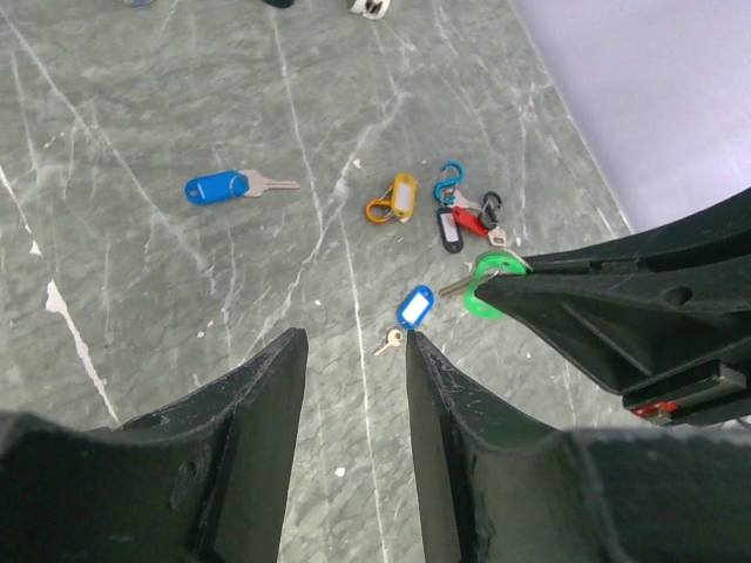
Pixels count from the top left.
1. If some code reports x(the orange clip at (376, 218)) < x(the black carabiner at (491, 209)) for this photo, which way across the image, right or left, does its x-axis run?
right
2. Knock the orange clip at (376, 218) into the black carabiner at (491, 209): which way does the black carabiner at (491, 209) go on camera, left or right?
right
